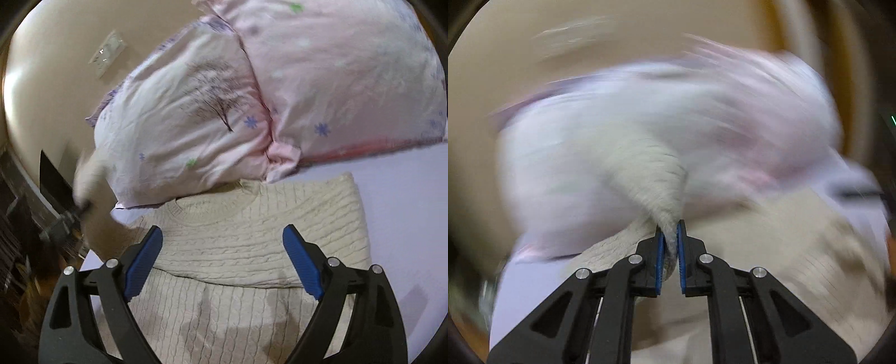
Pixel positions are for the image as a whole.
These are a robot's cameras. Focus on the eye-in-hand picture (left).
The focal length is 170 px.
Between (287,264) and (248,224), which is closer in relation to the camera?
(287,264)

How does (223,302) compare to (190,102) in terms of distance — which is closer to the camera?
(223,302)

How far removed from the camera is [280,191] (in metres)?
0.241

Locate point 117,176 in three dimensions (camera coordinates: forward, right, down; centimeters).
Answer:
(35.5, -24.9, -1.6)

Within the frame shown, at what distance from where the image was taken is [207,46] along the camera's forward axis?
223 mm

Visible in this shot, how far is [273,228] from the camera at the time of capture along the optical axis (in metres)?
0.210

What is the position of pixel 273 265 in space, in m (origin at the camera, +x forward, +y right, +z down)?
(0.177, 0.060, 0.097)

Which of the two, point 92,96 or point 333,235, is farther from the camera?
point 92,96

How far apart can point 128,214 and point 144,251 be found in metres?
0.389

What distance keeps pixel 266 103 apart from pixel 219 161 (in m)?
0.128

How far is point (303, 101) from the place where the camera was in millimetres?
222

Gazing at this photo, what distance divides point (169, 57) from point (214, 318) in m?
0.415

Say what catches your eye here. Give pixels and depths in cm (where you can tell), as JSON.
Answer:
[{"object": "wall socket plate", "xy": [108, 57], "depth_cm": 38.5}, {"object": "blurred sleeve", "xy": [89, 173]}, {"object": "beige wall", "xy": [56, 55]}, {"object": "lilac bed sheet", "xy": [403, 196]}, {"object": "large pink-white floral pillow", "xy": [252, 98], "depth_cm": 25.7}, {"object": "cream cable-knit sweater", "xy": [252, 241]}]

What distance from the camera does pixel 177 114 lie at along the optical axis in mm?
276

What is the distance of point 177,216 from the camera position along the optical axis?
30.8 cm

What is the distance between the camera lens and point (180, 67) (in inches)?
9.51

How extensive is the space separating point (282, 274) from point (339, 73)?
28.2 cm

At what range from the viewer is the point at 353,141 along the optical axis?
22.7 centimetres
